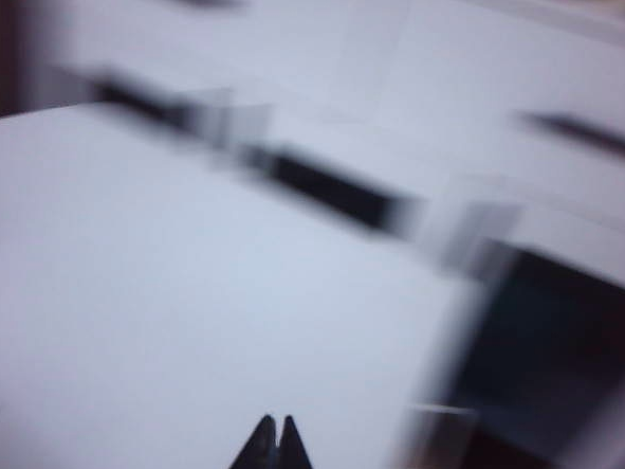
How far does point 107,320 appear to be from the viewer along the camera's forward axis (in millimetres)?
449

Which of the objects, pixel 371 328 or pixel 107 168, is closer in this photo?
pixel 371 328

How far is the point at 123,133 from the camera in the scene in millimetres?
771

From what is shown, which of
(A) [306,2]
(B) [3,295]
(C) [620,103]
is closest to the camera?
(B) [3,295]

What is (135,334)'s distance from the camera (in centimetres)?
44.2

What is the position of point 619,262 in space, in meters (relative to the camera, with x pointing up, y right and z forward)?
(-0.034, 0.382, 0.596)

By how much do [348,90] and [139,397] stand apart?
1.513 feet

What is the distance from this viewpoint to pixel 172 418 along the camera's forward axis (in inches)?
14.94

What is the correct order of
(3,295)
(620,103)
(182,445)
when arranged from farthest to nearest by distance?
(620,103) → (3,295) → (182,445)

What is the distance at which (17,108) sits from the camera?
971 mm

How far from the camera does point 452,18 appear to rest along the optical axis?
1.850 ft

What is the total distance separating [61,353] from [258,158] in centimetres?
43.8

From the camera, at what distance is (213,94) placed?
0.756 meters

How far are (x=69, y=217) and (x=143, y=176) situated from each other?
137 millimetres

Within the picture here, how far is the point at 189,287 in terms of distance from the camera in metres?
0.508

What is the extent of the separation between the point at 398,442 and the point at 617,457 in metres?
0.526

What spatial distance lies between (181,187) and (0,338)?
1.029 feet

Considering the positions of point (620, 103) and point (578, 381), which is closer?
point (620, 103)

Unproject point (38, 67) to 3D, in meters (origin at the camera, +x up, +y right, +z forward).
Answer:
(0.309, -0.507, 0.902)

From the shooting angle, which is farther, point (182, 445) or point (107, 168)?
point (107, 168)

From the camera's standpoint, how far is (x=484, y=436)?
850mm

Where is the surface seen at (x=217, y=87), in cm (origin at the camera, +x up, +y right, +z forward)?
(22.7, -14.7, 74.7)

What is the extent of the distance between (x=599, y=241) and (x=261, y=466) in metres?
0.632
